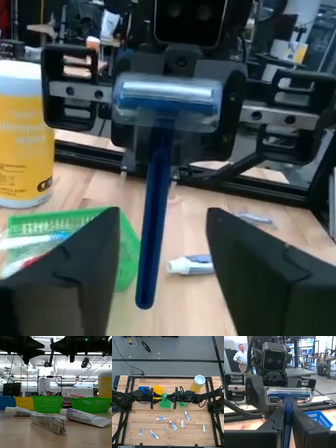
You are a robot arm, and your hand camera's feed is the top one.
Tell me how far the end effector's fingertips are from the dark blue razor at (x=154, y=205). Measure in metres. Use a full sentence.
Right now, the dark blue razor at (x=154, y=205) is 0.019 m from the gripper tips.
